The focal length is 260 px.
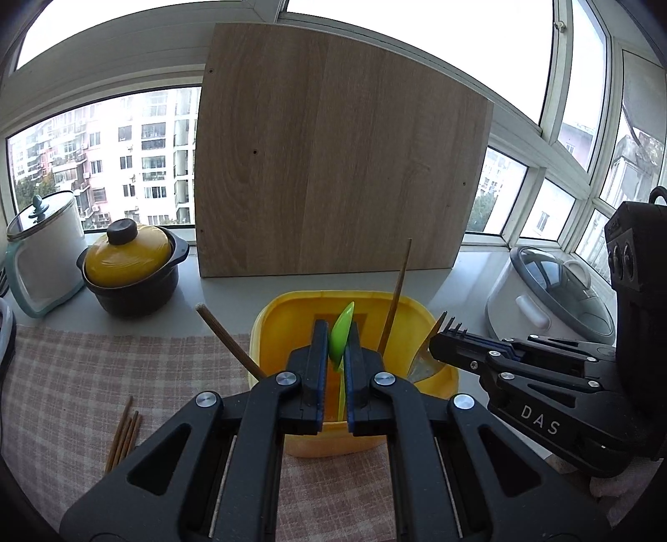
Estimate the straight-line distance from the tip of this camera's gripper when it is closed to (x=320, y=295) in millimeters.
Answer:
79

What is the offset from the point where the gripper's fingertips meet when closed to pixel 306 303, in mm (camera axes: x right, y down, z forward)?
(-23, -2, 76)

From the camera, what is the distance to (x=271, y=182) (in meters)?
0.359

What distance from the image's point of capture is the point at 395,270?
52.3cm

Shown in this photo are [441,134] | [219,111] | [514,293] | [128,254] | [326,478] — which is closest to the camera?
[326,478]

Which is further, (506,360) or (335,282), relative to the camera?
(335,282)

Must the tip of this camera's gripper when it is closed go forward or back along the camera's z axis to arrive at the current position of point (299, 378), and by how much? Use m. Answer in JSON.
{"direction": "back", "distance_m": 0.055}

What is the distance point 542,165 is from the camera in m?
0.597

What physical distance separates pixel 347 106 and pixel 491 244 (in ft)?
2.254

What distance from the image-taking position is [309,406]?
2.67 inches

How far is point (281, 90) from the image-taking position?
0.295m

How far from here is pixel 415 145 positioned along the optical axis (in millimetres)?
400

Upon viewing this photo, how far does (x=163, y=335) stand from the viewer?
0.281 meters

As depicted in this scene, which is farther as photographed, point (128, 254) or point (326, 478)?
point (128, 254)

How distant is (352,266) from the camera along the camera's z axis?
483 millimetres

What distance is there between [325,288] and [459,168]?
0.357m

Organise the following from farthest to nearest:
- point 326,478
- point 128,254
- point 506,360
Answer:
point 128,254, point 326,478, point 506,360

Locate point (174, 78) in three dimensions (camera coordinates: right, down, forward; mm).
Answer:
(-255, -295, 268)

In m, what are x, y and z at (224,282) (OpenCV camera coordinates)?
(-0.181, 0.031, 0.398)

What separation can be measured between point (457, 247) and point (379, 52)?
0.448 meters

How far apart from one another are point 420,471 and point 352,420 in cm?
2.7

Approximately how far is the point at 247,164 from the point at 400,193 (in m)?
0.264

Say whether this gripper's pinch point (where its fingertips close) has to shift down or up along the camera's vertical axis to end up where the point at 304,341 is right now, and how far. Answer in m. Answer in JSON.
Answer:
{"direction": "down", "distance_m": 0.038}

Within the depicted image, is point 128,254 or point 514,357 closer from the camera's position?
point 514,357

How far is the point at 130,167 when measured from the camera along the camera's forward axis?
357 mm

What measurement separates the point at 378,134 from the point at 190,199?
37.2cm

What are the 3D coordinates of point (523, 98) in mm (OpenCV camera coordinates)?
(588, -513, 504)
